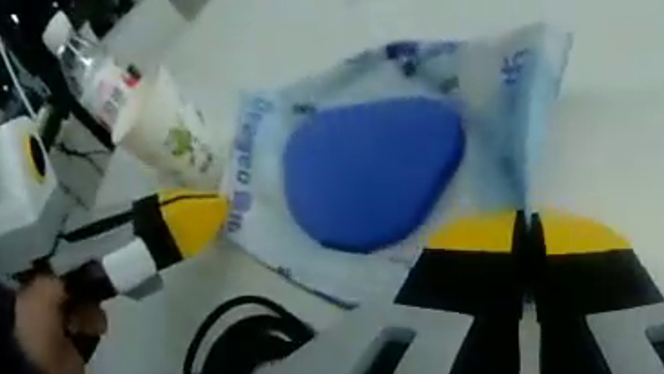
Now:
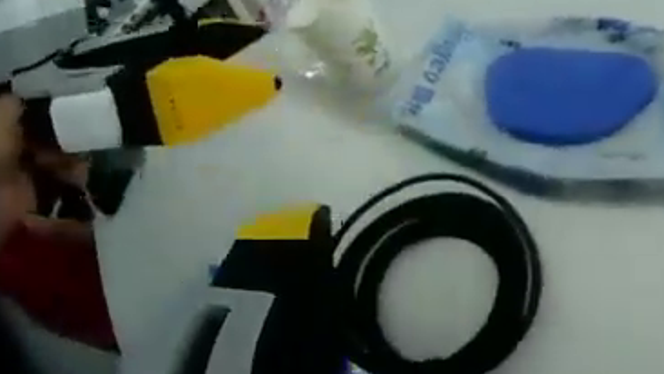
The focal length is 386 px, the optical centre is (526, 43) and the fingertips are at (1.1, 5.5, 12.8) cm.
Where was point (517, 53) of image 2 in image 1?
[312, 122]
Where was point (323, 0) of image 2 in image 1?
[140, 100]
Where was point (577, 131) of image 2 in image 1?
[378, 229]
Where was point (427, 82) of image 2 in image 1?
[241, 184]
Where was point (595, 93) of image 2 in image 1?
[394, 164]
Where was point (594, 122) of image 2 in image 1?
[394, 210]
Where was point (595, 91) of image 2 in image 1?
[394, 161]
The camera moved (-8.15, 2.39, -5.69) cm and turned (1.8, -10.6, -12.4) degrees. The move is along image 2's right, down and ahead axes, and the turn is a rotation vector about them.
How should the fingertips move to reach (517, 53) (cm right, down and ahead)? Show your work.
Match in image 1: (312, 122)
Lens distortion: too large to triangulate
Depth ≈ 26.1 cm
Right of the camera = (x − centre x) × depth ÷ focal length = (517 − 526) × 26.1 ÷ 386 = -0.6 cm
Down from the camera = (y − centre y) × depth ÷ focal length = (53 − 43) × 26.1 ÷ 386 = 0.7 cm
Offset = (right, down, depth) − fingertips = (-0.6, 0.7, 26.1) − (1.1, 5.5, 12.8) = (-1.7, -4.8, 13.3) cm
Would the fingertips close on that exact spot? no
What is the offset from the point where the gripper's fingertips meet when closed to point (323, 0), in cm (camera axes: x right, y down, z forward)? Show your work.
Match in image 1: (140, 100)
Lens distortion: too large to triangulate
Depth ≈ 26.9 cm
Right of the camera ≈ -15.7 cm
Down from the camera ≈ -3.3 cm
Offset = (right, down, depth) − fingertips = (-15.7, -3.3, 26.9) − (1.1, 5.5, 12.8) = (-16.8, -8.8, 14.1) cm
Would the fingertips close on that exact spot? no
